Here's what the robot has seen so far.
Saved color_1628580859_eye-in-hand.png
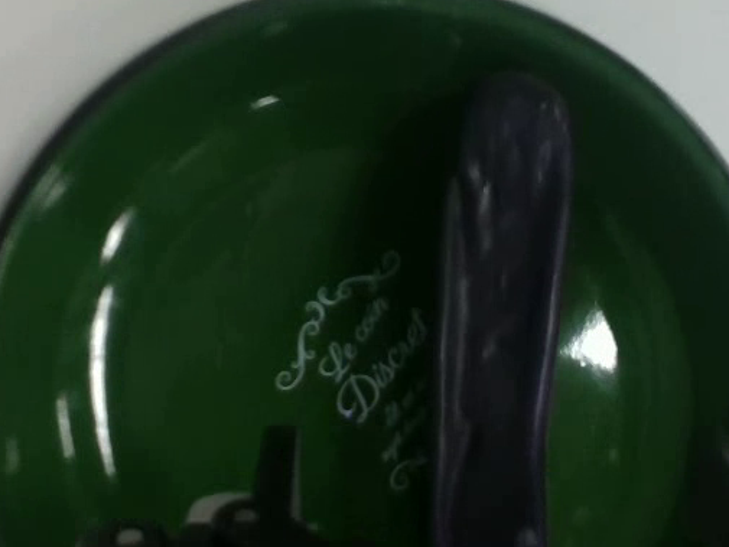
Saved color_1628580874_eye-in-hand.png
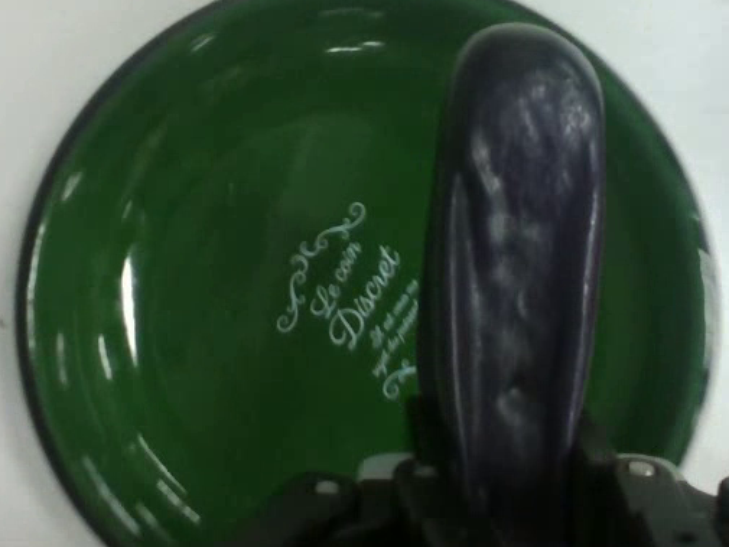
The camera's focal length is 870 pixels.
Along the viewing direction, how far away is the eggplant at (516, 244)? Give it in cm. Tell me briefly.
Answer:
Its depth is about 15.6 centimetres.
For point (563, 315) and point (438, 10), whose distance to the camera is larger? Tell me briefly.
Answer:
Looks like point (438, 10).
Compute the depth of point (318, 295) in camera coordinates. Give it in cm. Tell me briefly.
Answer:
It's roughly 30.8 centimetres from the lens.
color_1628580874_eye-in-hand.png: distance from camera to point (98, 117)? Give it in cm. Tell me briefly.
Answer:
Roughly 29.1 centimetres from the viewpoint.
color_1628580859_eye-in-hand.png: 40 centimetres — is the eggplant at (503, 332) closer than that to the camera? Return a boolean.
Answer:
True
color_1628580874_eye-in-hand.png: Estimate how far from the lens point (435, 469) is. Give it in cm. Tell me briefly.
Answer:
I'd say 13.6 centimetres.
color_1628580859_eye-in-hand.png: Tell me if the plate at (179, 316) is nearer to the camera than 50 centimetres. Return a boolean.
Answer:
True
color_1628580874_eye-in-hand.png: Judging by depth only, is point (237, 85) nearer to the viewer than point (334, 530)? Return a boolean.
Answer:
False
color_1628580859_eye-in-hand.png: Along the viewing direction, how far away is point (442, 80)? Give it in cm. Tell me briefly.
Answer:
26.6 centimetres.
